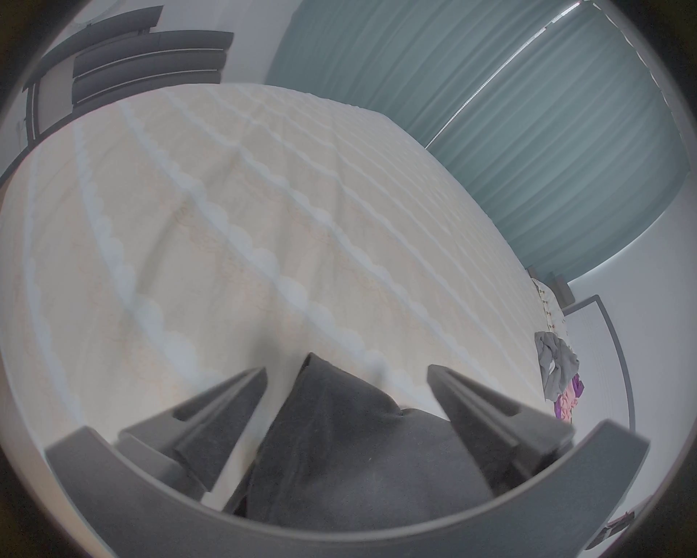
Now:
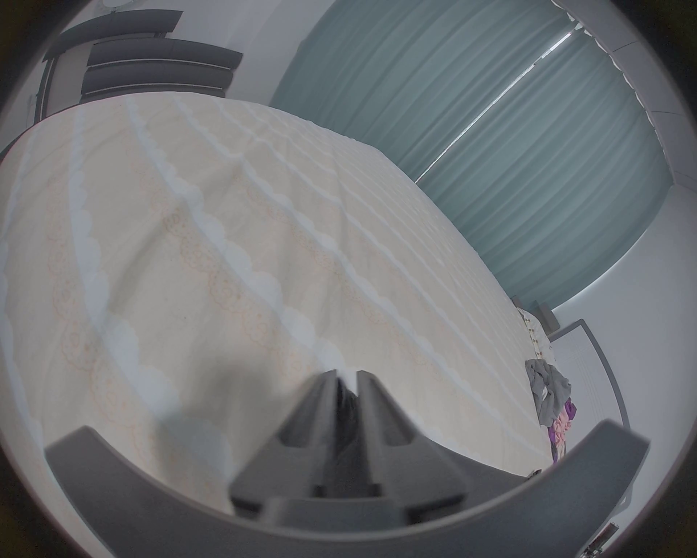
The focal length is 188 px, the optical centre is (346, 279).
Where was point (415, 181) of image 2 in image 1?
[426, 145]
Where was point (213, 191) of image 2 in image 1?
[214, 181]
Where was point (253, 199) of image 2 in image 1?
[251, 183]
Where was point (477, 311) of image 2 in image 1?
[484, 280]
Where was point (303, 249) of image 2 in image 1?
[298, 225]
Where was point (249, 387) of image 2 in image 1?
[252, 343]
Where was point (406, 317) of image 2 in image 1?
[401, 283]
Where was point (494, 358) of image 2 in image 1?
[498, 327]
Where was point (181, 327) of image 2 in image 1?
[197, 298]
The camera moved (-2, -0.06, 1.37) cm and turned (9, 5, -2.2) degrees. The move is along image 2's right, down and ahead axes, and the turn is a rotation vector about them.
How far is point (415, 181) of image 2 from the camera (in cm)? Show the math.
Match in image 1: (426, 145)
Lens distortion: too large to triangulate
Depth by eye ~ 130.7 cm
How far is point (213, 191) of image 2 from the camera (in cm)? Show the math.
Match in image 1: (214, 181)
Lens distortion: too large to triangulate
Depth by eye ~ 12.1 cm
